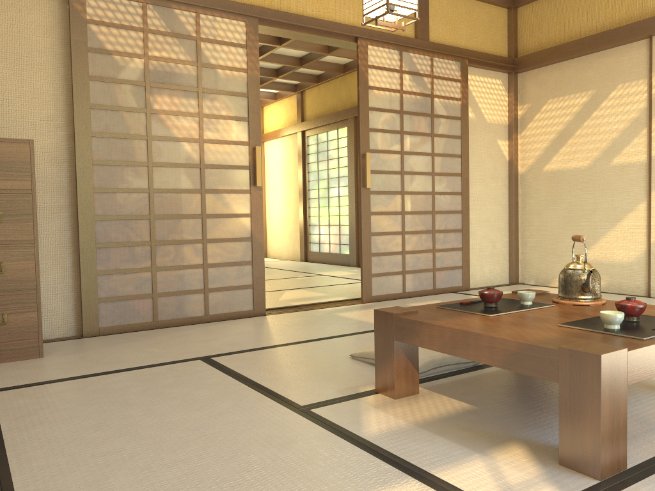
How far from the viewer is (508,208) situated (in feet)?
19.9

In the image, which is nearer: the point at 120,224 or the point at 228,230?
the point at 120,224

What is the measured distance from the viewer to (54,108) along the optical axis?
3.64 meters

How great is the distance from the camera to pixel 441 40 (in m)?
5.46

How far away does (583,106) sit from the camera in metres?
5.40

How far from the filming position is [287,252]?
33.9ft

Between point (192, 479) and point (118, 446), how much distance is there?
389 millimetres

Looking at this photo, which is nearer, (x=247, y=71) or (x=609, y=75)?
(x=247, y=71)

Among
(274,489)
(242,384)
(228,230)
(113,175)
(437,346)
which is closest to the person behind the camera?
(274,489)

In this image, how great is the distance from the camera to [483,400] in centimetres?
224

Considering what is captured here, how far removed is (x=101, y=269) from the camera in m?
3.73

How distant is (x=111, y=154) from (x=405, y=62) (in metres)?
2.72

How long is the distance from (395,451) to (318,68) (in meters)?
7.25

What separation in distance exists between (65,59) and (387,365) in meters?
2.91

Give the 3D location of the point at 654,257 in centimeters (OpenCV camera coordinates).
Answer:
(281, 11, 489)

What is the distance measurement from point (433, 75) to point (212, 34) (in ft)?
7.08

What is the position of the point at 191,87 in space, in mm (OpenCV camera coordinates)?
(-964, -1122, 4022)

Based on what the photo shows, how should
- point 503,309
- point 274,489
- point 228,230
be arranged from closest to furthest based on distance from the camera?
1. point 274,489
2. point 503,309
3. point 228,230

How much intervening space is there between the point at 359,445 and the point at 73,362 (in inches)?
72.8

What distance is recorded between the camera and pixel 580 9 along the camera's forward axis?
535cm

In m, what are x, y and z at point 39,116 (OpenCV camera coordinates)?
(-1.82, -0.82, 3.60)

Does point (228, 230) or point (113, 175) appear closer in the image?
point (113, 175)

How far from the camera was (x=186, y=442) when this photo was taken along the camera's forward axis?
1.88m
